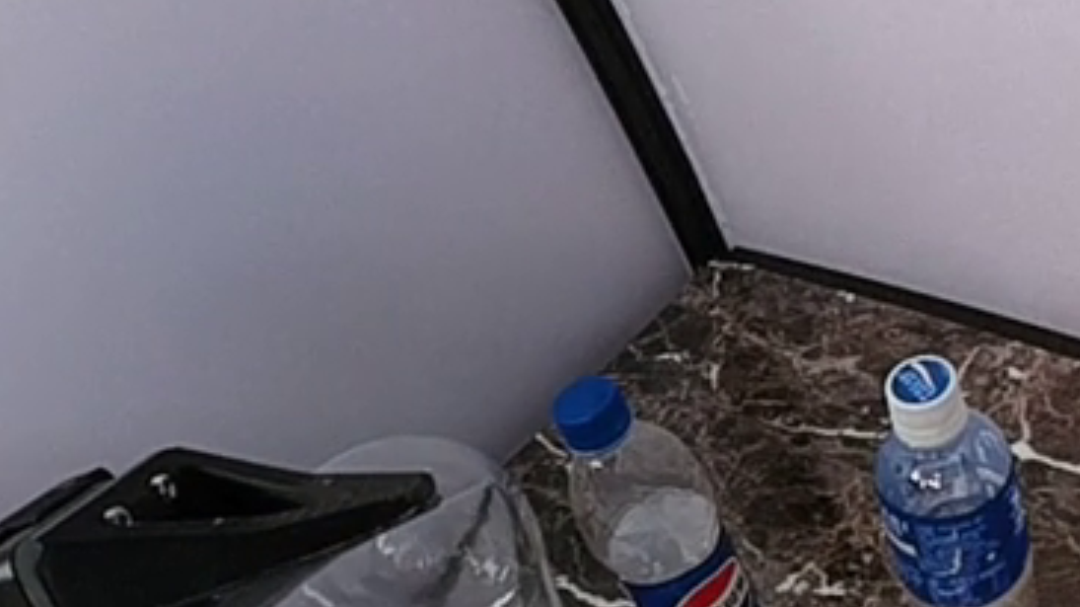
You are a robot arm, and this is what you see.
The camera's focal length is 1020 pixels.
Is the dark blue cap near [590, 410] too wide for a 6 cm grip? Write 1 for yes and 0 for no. 0
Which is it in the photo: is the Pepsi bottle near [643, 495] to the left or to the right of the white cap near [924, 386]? Left.
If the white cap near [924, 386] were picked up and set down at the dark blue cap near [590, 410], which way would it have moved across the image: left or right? Left.
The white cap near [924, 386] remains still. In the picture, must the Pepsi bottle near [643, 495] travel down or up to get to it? Up.
